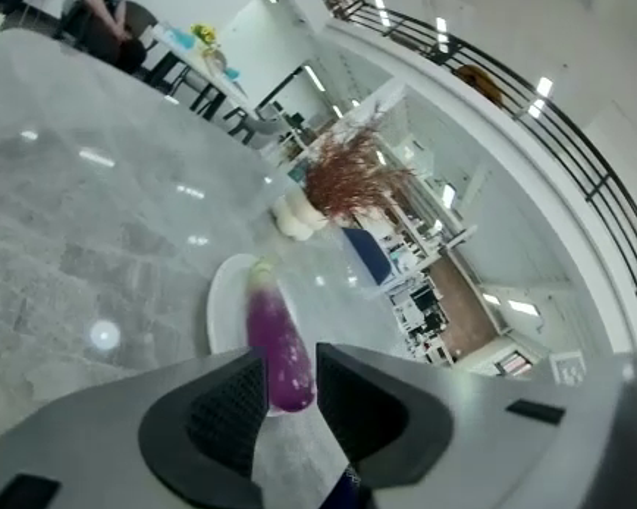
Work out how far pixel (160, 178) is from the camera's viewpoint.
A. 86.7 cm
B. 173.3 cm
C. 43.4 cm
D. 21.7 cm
D. 21.7 cm
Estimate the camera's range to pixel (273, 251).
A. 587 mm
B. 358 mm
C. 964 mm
B. 358 mm
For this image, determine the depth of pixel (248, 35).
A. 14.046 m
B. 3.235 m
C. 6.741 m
B. 3.235 m
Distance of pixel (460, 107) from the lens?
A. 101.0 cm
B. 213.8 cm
B. 213.8 cm
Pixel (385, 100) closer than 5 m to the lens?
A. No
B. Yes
B. Yes
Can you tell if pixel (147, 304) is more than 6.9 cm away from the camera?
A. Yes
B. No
A. Yes
